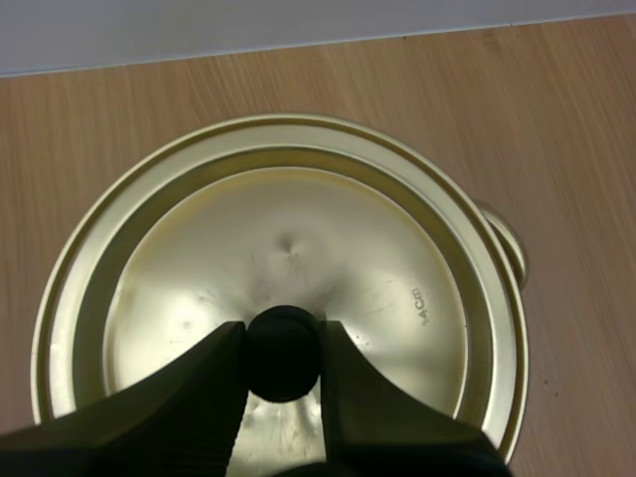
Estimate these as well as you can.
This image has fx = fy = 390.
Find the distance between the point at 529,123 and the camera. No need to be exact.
about 28 cm
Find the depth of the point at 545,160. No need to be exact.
about 28 cm
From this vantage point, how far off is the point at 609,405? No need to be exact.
about 25 cm
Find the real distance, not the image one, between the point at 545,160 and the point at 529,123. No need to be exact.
about 3 cm
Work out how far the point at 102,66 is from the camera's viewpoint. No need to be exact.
about 24 cm
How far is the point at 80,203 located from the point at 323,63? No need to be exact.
about 18 cm
